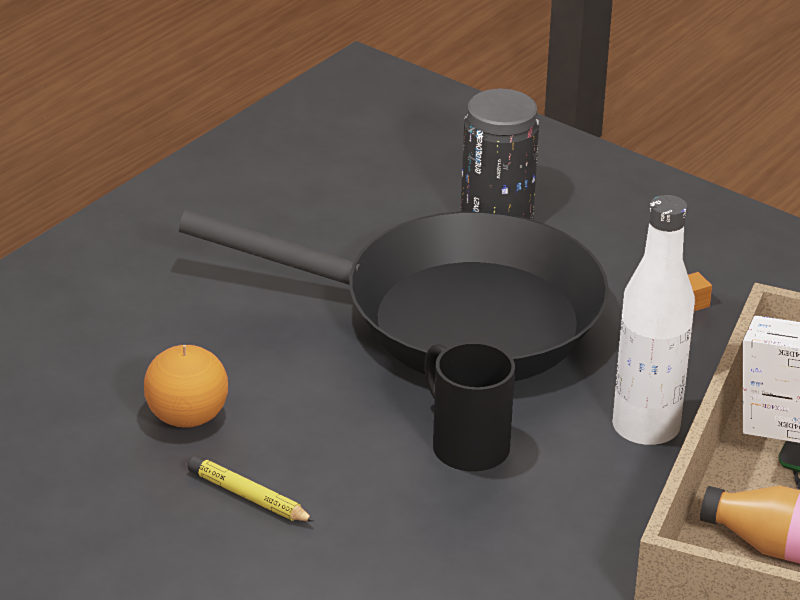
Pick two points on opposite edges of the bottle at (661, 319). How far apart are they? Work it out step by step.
True span ≈ 5.8 cm
Edges: (622, 315), (691, 323)
Apparent span = √((691 − 622)² + (323 − 315)²) = 69 px
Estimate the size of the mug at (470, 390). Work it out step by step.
True span ≈ 11.0 cm
Edges: (470, 342), (470, 470)
Apparent span = 470 − 342 = 128 px
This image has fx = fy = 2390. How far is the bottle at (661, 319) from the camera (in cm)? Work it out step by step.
Depth = focal length × true span / apparent span = 2390 × 5.8 / 69 = 200.9 cm
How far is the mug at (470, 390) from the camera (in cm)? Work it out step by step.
Depth = focal length × true span / apparent span = 2390 × 11.0 / 128 = 205.4 cm
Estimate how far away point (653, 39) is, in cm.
400.1
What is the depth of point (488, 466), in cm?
205.3
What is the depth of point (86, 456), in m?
2.058
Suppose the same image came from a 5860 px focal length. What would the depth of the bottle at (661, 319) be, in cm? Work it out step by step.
Depth = focal length × true span / apparent span = 5860 × 5.8 / 69 = 492.6 cm
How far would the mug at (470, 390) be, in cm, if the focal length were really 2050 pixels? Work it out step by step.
Depth = focal length × true span / apparent span = 2050 × 11.0 / 128 = 176.2 cm
